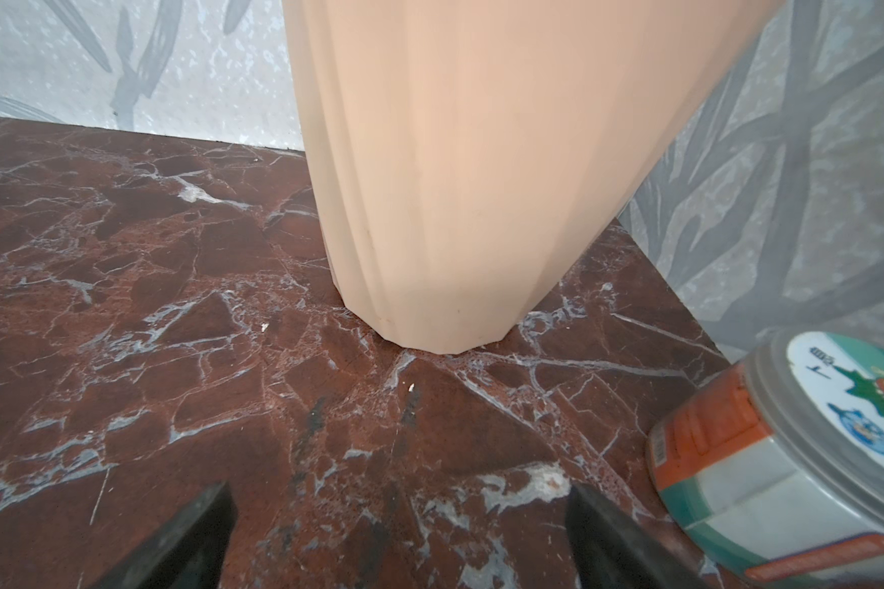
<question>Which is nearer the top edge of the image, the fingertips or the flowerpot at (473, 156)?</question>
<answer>The flowerpot at (473, 156)</answer>
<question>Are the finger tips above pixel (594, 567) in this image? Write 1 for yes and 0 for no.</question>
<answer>1</answer>
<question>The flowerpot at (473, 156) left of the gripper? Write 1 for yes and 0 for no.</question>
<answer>0</answer>
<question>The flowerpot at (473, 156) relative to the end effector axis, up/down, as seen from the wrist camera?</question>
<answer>Up 7.7 cm</answer>
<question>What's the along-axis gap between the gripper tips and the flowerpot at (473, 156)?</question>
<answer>6.4 cm</answer>
